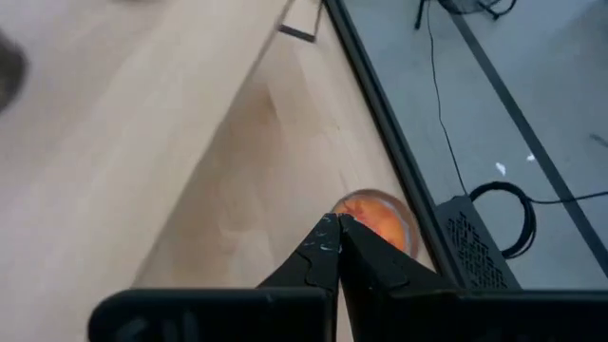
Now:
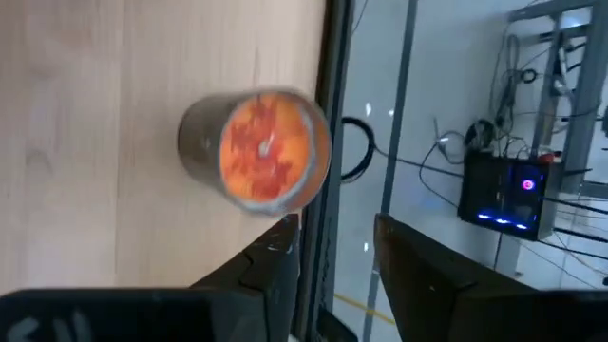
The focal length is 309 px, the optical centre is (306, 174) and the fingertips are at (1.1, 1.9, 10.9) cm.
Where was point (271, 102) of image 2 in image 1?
[354, 203]
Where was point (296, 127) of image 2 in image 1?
[383, 213]
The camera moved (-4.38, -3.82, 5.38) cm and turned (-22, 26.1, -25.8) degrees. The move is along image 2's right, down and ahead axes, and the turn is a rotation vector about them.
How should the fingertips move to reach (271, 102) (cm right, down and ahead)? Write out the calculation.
Match in image 1: (354, 203)
Lens distortion: small
With the camera's turn undone = (354, 203) rotated by (22, -26.1, 25.8) degrees = (222, 68)
Parallax in x = 222 - 271 = -49 px
Pixels from centre = 222 - 306 = -84 px
Depth = (focal length * move right - pixels from centre * move ahead) / parallax = (309 * (-4.38) - (-84) * 5.38) / (-49) = (-1353.42 - (-451.92)) / (-49) = -901.5 / (-49) = 18.4 cm
Right of the camera = (x - centre x) * depth / focal length = (271 - 306) * 18.4 / 309 = -2.1 cm
Down from the camera = (y - centre y) * depth / focal length = (102 - 174) * 18.4 / 309 = -4.3 cm
From the fingertips = (right, down, depth) - fingertips = (-2.1, -4.3, 18.4) - (1.1, 1.9, 10.9) = (-3.2, -6.2, 7.5) cm
Between the fingers? no
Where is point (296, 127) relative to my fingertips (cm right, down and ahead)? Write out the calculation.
Match in image 1: (383, 213)
Lens distortion: small
With the camera's turn undone = (383, 213) rotated by (22, -26.1, 25.8) degrees = (245, 92)
Parallax in x = 245 - 296 = -51 px
Pixels from centre = 245 - 306 = -61 px
Depth = (focal length * move right - pixels from centre * move ahead) / parallax = (309 * (-4.38) - (-61) * 5.38) / (-51) = (-1353.42 - (-328.18)) / (-51) = -1025.24 / (-51) = 20.1 cm
Right of the camera = (x - centre x) * depth / focal length = (296 - 306) * 20.1 / 309 = -0.7 cm
Down from the camera = (y - centre y) * depth / focal length = (127 - 174) * 20.1 / 309 = -3.1 cm
From the fingertips = (right, down, depth) - fingertips = (-0.7, -3.1, 20.1) - (1.1, 1.9, 10.9) = (-1.8, -5.0, 9.2) cm
Between the fingers? no
